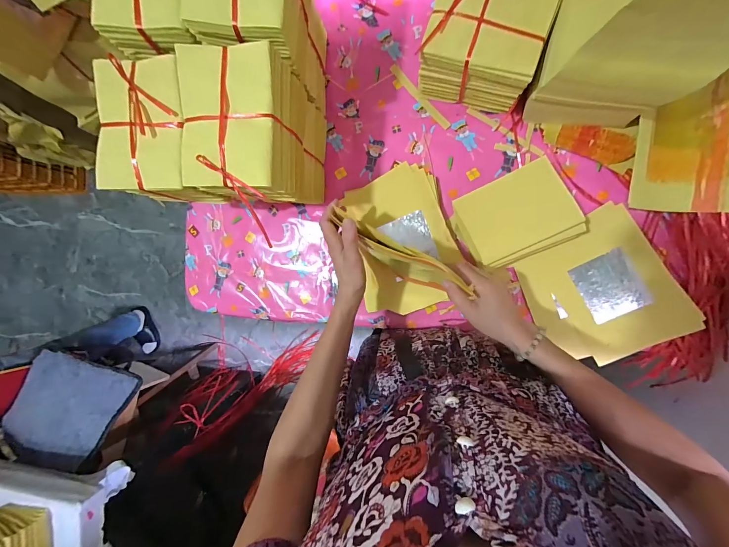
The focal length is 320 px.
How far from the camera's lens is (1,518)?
0.67 meters

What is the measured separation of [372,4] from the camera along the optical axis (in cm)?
60.1

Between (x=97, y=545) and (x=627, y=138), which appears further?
(x=97, y=545)

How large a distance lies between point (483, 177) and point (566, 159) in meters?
0.14

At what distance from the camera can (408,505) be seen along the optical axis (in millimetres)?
206

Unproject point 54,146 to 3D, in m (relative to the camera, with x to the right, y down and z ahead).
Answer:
(-1.107, -0.453, 1.143)

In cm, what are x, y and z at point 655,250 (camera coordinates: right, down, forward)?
(48.9, -3.9, 53.7)

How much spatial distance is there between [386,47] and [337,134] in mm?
180

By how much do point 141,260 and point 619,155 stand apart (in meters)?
1.78

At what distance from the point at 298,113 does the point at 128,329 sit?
1432 millimetres

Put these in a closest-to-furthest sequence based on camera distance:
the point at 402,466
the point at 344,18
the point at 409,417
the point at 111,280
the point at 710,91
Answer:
the point at 402,466, the point at 409,417, the point at 710,91, the point at 344,18, the point at 111,280

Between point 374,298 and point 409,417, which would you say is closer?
point 409,417

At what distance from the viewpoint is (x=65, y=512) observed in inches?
27.01

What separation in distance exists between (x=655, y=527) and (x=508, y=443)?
81mm

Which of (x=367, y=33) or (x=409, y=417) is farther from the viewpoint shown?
(x=367, y=33)

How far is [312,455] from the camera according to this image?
0.37 metres

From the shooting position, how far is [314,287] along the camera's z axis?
64.7cm

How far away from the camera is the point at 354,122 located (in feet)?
2.03

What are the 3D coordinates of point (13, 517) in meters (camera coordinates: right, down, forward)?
(-0.743, 0.517, 0.677)

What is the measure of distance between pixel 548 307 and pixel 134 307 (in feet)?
5.56

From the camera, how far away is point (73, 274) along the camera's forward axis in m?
1.62

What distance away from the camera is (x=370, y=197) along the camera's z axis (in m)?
0.59

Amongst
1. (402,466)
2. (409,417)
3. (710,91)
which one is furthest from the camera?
(710,91)
